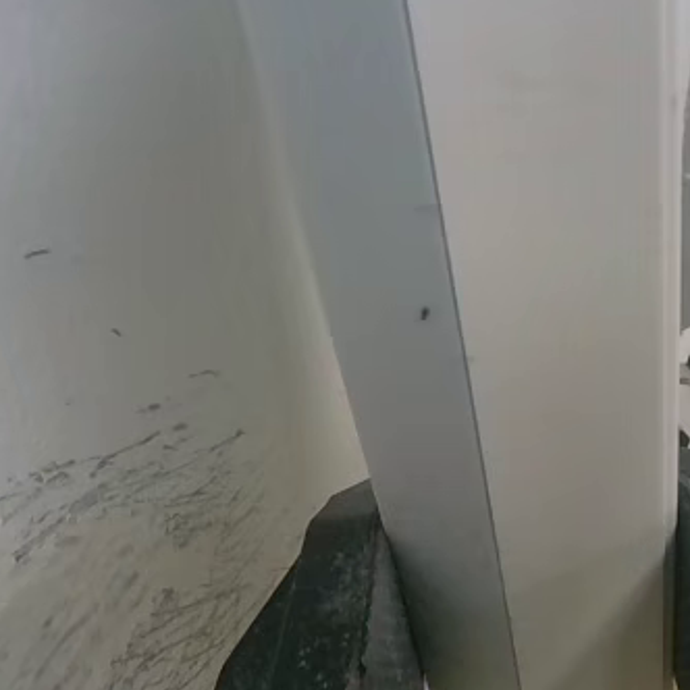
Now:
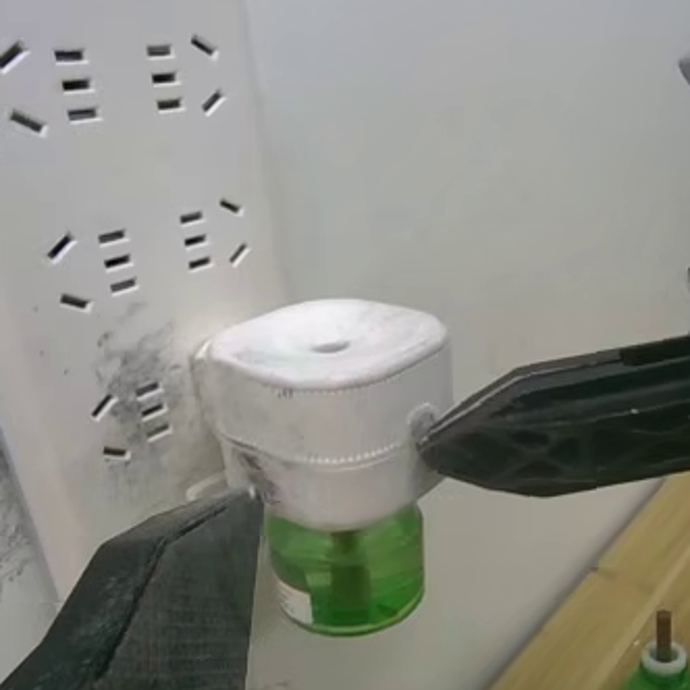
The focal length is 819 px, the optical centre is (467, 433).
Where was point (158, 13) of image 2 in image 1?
out of view
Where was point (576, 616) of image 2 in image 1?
hidden
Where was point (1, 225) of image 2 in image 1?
out of view
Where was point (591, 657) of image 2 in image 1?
out of view
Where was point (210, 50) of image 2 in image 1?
out of view
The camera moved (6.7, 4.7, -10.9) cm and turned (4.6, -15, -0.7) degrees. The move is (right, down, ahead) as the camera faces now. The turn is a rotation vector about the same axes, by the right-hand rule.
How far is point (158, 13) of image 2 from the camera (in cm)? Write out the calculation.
Same point in image 1: out of view, so can't triangulate
Estimated depth ≈ 19.5 cm
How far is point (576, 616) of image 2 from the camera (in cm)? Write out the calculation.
Same point in image 1: hidden, so can't triangulate
Estimated depth ≈ 51.8 cm
